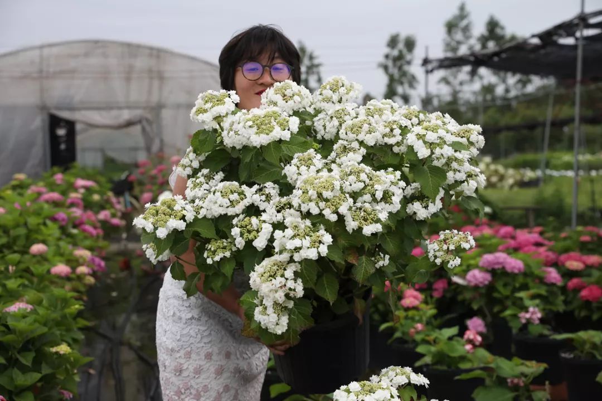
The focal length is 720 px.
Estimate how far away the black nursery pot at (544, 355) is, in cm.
379.5
